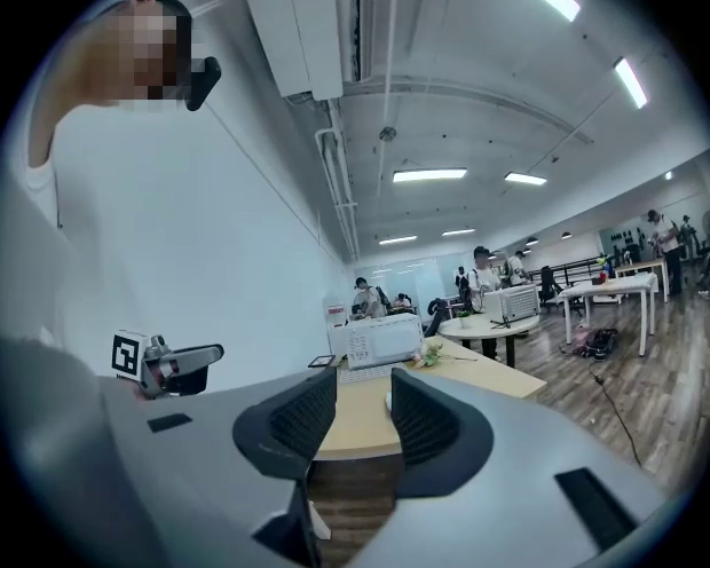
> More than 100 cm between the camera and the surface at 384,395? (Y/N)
N.
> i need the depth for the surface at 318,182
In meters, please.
3.145 m.
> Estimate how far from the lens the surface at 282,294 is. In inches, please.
47.5 in.
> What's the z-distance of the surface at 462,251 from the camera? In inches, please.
194.7 in.
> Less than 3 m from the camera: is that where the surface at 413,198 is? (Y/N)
N.
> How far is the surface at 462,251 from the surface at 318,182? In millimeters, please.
4632 mm.
